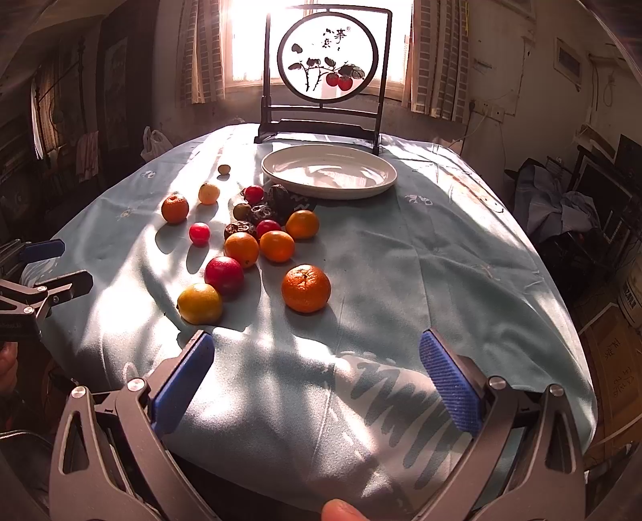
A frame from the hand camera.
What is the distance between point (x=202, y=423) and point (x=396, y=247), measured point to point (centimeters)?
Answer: 28.3 cm.
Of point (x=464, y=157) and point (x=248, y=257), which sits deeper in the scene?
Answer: Point (x=464, y=157).
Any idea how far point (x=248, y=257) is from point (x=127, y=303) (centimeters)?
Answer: 14.9 cm.
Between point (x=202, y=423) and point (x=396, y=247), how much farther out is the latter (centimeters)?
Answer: 17.8 cm.
